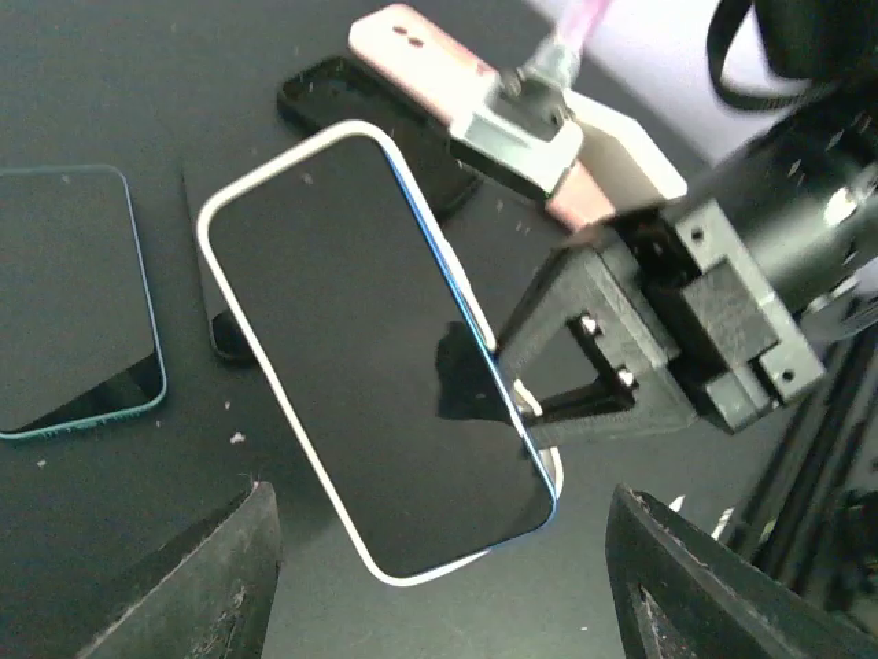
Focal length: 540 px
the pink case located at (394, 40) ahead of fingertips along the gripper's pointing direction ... 43.5 cm
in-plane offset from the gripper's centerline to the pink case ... left by 4.6 cm / up by 9.9 cm
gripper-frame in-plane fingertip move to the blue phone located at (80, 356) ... left by 17.2 cm / down by 4.6 cm
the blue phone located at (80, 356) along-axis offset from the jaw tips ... 14.6 cm
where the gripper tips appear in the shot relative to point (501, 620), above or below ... above
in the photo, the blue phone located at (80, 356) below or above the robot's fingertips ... above
